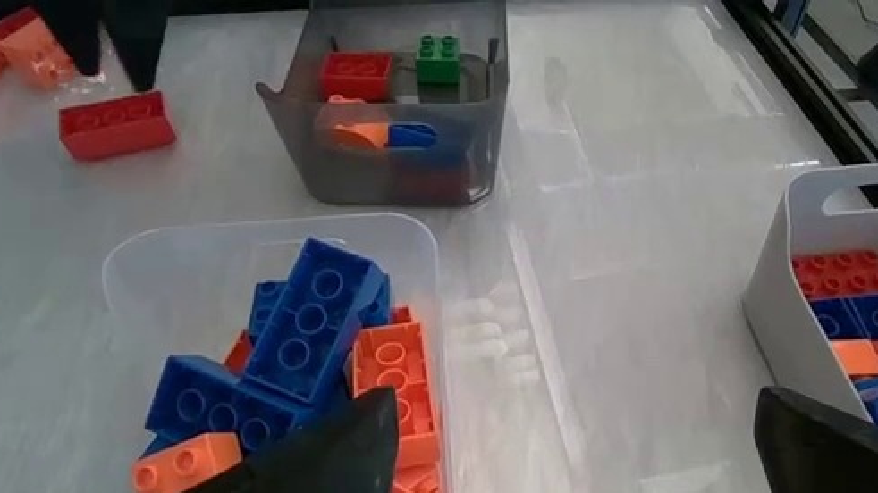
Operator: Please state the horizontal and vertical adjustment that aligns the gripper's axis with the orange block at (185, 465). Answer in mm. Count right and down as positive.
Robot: -132, 67
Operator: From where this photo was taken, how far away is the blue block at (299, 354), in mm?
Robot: 243
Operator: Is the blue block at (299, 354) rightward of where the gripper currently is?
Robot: no
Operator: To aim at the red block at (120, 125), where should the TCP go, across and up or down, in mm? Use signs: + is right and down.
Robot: -283, -44
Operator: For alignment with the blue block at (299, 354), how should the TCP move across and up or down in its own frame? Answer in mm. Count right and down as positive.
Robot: -103, 42
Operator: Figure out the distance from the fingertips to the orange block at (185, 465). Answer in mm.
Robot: 169
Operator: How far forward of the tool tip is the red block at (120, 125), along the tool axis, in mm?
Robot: 319
